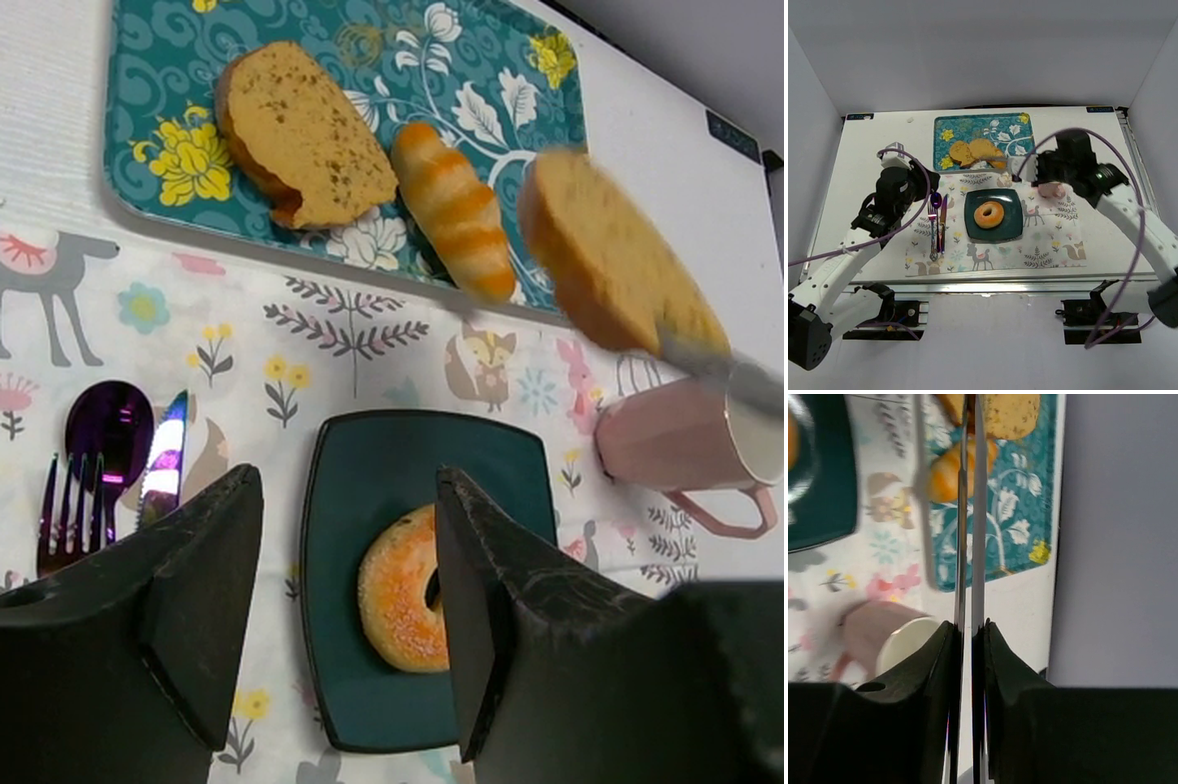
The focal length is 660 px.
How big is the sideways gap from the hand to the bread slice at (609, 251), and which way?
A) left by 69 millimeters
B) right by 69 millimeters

B)

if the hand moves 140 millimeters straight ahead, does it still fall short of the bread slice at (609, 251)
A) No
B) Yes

A)

